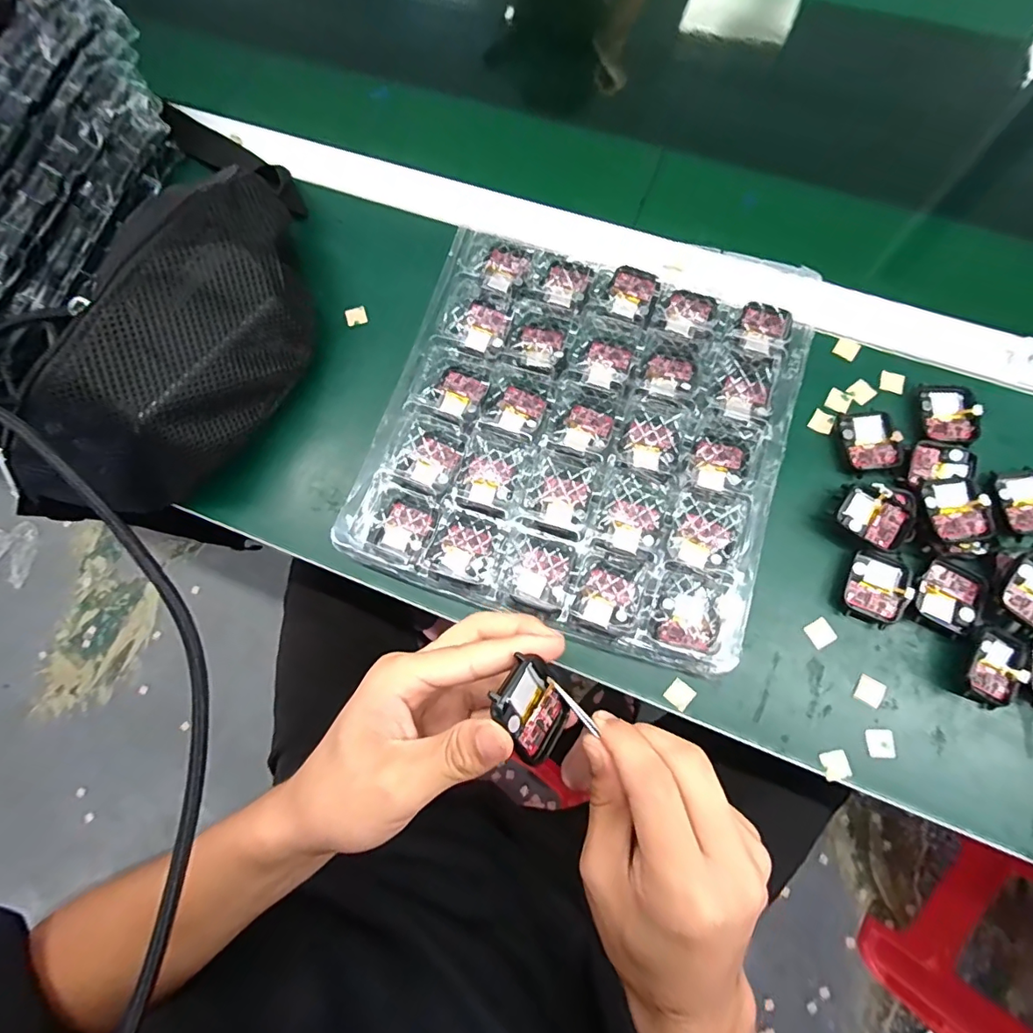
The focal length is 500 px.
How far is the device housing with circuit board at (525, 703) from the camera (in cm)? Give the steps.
Endpoints: (518, 655), (534, 765)
True size ~ 5.3 cm
Apparent size = sqrt((534 - 518)**2 + (765 - 655)**2) = 111 px
Distance = focal length * true size / apparent size = 500 * 5.3 / 111 = 23.9 cm
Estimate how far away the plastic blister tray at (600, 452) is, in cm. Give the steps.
Endpoints: (392, 396), (771, 501)
True size ~ 27.5 cm
Apparent size = sqrt((771 - 392)**2 + (501 - 396)**2) = 393 px
Distance = focal length * true size / apparent size = 500 * 27.5 / 393 = 35.0 cm
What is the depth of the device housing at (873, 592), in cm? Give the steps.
Endpoints: (846, 577), (912, 599)
True size ~ 4.6 cm
Apparent size = sqrt((912 - 846)**2 + (599 - 577)**2) = 70 px
Distance = focal length * true size / apparent size = 500 * 4.6 / 70 = 32.9 cm
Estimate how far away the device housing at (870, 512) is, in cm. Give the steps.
Endpoints: (834, 515), (916, 515)
True size ~ 5.3 cm
Apparent size = 916 - 834 = 82 px
Distance = focal length * true size / apparent size = 500 * 5.3 / 82 = 32.3 cm
